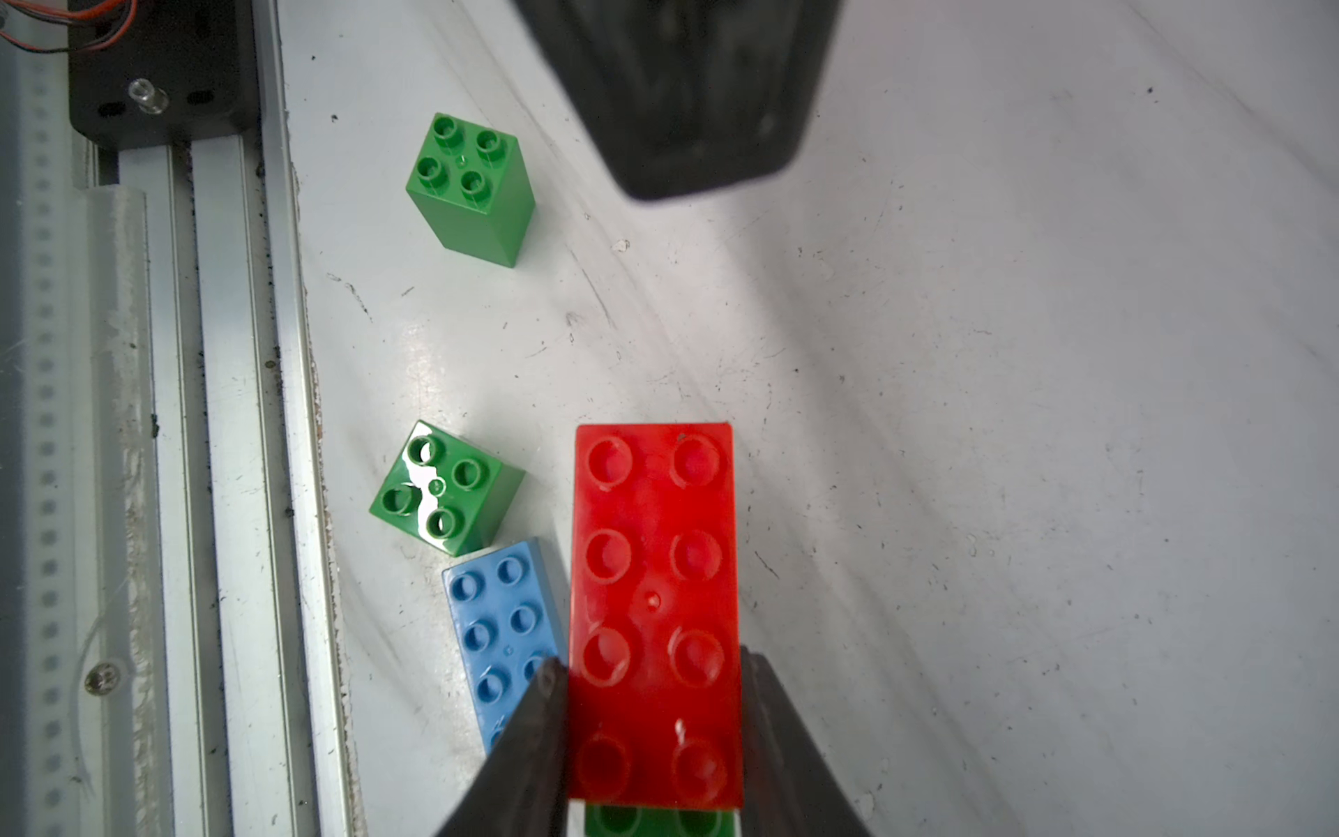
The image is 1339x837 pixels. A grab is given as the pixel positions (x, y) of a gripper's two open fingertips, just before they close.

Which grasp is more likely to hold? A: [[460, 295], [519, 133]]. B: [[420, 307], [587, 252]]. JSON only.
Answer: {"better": "A", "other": "slips"}

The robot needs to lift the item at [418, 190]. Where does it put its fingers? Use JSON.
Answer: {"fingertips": [[373, 223], [587, 197]]}

